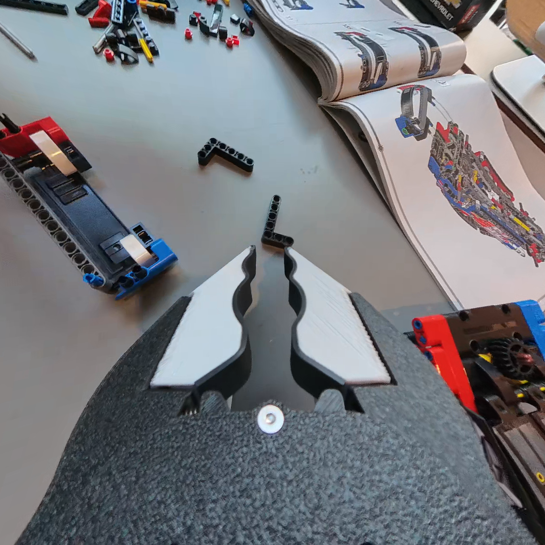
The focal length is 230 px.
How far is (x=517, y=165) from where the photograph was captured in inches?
9.99

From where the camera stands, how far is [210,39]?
0.224 metres

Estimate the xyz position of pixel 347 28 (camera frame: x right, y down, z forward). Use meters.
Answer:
(0.075, -0.241, 0.226)

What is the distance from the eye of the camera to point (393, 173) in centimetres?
20.0

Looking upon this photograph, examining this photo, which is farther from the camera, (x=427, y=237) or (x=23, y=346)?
(x=427, y=237)

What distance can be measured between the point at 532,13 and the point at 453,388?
38.9cm

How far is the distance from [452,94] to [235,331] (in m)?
0.333

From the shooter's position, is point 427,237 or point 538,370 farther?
point 427,237

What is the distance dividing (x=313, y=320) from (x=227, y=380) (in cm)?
3.6

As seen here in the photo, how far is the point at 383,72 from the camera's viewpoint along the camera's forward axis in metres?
0.218

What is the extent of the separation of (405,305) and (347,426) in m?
0.155

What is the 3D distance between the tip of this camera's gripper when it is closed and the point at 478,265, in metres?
0.191

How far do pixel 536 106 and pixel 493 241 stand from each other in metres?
0.264

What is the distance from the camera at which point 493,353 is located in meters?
0.121

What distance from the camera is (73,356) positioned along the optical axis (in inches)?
4.93

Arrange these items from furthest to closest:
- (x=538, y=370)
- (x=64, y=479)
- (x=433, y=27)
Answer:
(x=433, y=27), (x=538, y=370), (x=64, y=479)

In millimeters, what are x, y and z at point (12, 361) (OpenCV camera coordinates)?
(-135, 47, 119)

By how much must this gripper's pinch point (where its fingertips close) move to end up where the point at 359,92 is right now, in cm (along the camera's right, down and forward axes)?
(8.3, -15.8, 6.6)

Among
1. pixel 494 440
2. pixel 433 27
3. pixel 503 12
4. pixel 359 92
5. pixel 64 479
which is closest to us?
pixel 64 479

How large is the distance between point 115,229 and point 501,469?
0.758 feet

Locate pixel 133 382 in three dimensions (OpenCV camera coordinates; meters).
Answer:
(-0.038, 0.030, 0.063)

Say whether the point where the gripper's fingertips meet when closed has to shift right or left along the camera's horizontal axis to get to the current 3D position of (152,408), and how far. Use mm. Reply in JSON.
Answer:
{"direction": "left", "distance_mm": 30}

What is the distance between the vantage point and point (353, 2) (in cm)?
26.4

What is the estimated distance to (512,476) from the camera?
92 millimetres

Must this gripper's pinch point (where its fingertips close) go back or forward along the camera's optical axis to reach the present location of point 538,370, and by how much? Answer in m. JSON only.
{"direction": "back", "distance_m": 0.032}

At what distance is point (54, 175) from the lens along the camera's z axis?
5.73 inches

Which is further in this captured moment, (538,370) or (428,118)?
(428,118)
